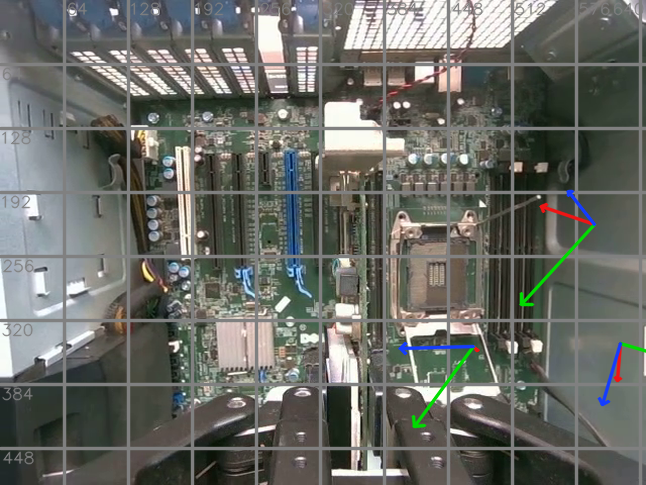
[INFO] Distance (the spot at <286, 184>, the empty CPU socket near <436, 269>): 5 inches
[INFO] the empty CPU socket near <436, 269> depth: 13 inches
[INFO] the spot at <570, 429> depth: 12 inches
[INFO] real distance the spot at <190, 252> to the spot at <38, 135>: 5 inches
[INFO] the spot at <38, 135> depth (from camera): 8 inches
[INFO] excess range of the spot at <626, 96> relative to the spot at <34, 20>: 2 inches
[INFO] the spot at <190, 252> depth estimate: 12 inches
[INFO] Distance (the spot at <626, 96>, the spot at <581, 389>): 8 inches
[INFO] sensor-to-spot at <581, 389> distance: 11 inches
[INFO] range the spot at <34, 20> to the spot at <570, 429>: 17 inches
